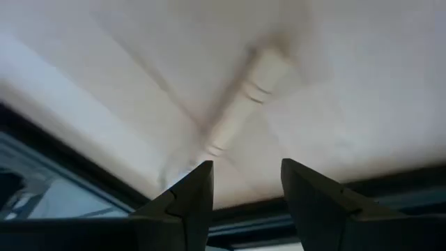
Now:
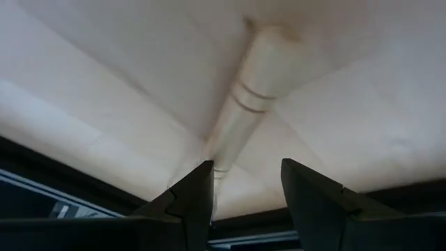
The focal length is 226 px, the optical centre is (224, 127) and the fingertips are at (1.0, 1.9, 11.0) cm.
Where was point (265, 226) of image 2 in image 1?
[241, 218]
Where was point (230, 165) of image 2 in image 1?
[220, 157]
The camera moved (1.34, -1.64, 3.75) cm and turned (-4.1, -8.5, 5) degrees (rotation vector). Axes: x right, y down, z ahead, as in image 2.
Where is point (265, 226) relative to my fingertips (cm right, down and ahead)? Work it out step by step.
Match in image 1: (241, 218)
Lens distortion: small
Without the rotation = (241, 218) rotated by (4.1, 8.5, -5) degrees = (282, 198)
Disparity in y = 198 - 226 = -28 px
Pixels from centre = 198 - 127 = 71 px
Depth = (focal length * move down - pixels from centre * move ahead) / disparity = (226 * (-1.64) - 71 * 3.75) / (-28) = (-370.64 - 266.25) / (-28) = -636.89 / (-28) = 22.7 cm
Right of the camera = (x - centre x) * depth / focal length = (265 - 224) * 22.7 / 226 = 4.1 cm
Down from the camera = (y - centre y) * depth / focal length = (226 - 127) * 22.7 / 226 = 9.9 cm
From the fingertips = (right, down, depth) - fingertips = (4.1, 9.9, 22.7) - (1.0, 1.9, 11.0) = (3.1, 8.0, 11.7) cm
If I closed now, would that point be between the fingertips? no
